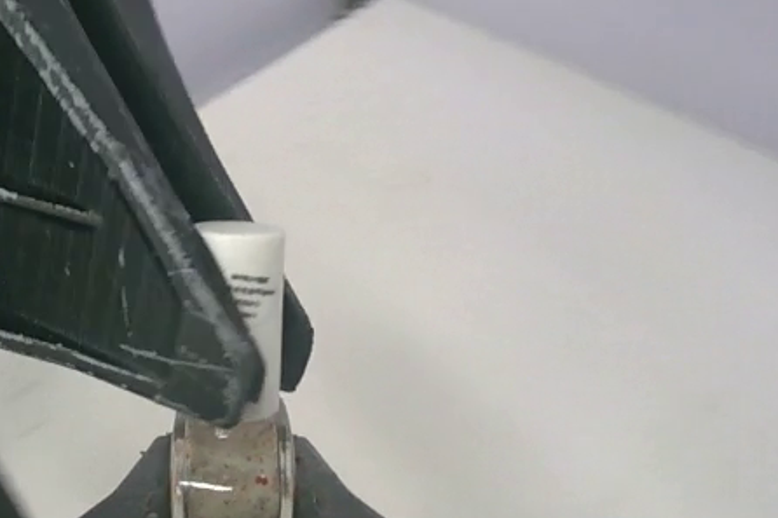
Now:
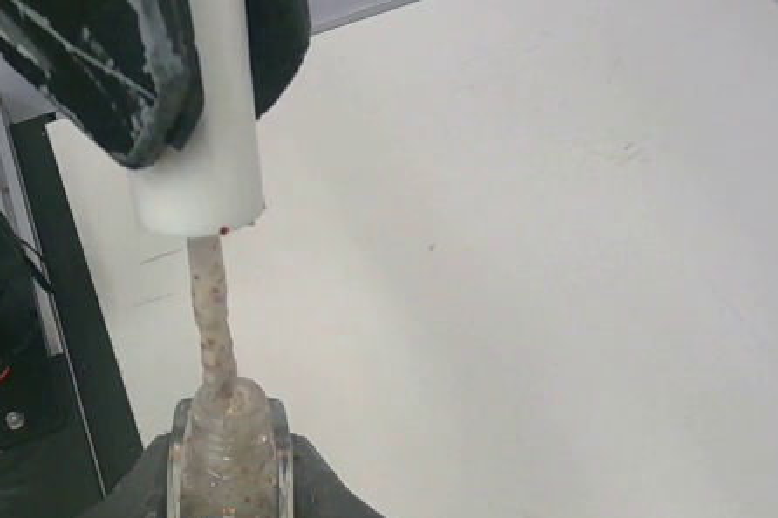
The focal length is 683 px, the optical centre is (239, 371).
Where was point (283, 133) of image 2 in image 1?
hidden
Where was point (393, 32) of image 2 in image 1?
hidden
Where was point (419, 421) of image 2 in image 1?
hidden
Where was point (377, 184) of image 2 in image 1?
hidden
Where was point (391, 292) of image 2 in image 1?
hidden
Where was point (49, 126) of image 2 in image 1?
out of view
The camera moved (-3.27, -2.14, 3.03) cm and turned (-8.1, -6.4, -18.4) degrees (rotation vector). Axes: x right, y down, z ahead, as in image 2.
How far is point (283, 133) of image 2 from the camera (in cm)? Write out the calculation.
Match in image 1: hidden, so can't triangulate
Depth by eye ≈ 63.8 cm
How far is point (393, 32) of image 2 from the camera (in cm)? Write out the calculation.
Match in image 1: hidden, so can't triangulate
Depth by eye ≈ 69.0 cm
